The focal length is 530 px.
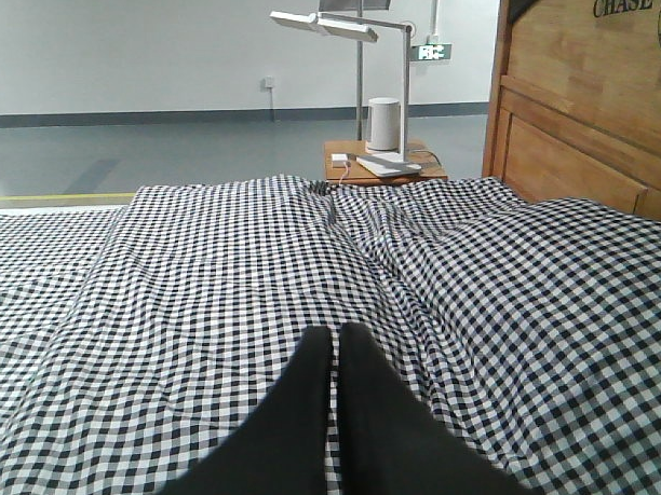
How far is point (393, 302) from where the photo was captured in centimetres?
94.9

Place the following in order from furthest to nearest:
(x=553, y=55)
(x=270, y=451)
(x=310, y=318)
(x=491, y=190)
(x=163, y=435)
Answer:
(x=491, y=190) → (x=553, y=55) → (x=310, y=318) → (x=163, y=435) → (x=270, y=451)

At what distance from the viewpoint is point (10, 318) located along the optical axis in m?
1.003

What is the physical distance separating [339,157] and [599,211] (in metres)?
1.102

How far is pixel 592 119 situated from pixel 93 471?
3.352ft

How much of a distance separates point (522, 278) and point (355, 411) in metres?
0.752

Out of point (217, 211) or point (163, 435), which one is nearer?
point (163, 435)

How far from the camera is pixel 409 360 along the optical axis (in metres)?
0.800

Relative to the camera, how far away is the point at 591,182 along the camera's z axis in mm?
1065

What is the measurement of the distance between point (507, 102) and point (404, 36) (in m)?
0.409

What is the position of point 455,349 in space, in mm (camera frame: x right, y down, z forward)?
(187, 154, 805)

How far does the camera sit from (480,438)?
661 millimetres

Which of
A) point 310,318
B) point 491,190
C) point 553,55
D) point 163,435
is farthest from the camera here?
point 491,190

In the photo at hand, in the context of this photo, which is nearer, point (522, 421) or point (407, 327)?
point (522, 421)

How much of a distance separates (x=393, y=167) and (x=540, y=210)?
88.1 cm

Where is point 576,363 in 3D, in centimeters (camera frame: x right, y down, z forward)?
(28.9, 13.7, 63.4)

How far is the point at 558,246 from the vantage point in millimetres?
806

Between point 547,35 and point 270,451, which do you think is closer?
point 270,451

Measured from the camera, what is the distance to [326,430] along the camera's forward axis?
10.6 centimetres

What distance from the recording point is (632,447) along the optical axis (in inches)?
22.21

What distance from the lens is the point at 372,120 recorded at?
195.5cm

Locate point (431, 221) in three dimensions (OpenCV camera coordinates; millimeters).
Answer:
(247, -63, 1294)

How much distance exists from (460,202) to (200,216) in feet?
2.185
